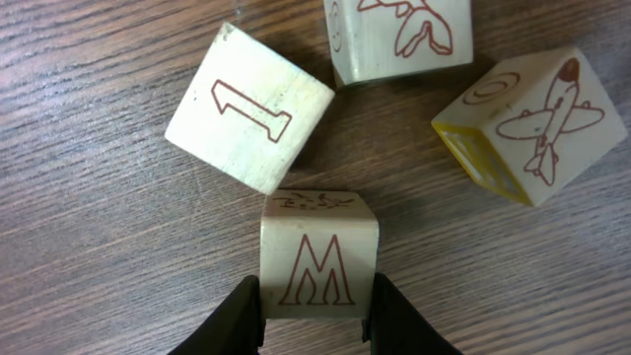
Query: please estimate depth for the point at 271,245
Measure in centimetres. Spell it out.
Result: Eight centimetres
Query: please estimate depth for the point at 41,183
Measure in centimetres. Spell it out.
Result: Ten centimetres
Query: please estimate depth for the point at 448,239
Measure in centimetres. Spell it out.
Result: Twelve centimetres
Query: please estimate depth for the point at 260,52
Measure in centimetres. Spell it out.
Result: Seven centimetres
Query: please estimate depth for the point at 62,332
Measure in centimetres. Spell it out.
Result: Twelve centimetres
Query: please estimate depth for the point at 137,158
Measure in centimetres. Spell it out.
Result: Ten centimetres
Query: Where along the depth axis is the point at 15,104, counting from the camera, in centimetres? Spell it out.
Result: Ten centimetres
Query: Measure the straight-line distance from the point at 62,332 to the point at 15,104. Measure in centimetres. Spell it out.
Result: Eight centimetres
